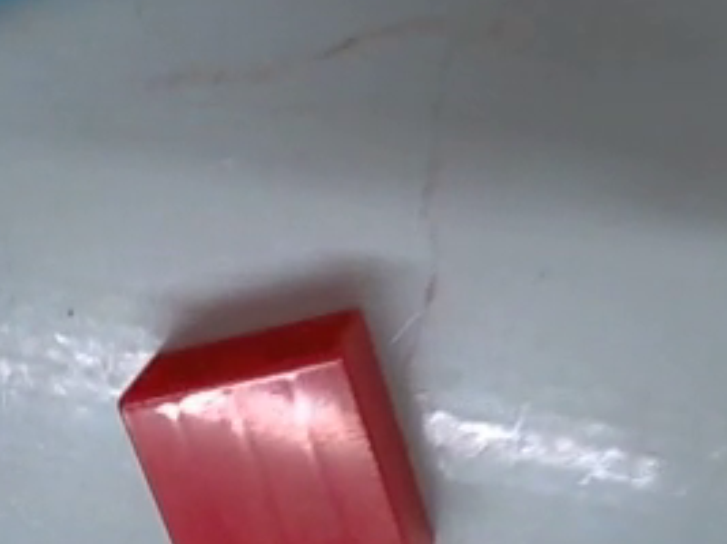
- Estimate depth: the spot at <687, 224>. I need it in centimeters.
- ~13.6cm.
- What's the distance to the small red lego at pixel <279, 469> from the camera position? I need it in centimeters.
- ~13.8cm.
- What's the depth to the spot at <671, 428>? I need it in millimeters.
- ~145mm.
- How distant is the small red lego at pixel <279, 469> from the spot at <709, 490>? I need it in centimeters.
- ~5.9cm.
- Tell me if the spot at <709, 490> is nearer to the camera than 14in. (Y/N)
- Y.
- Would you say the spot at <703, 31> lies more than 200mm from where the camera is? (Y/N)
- N.
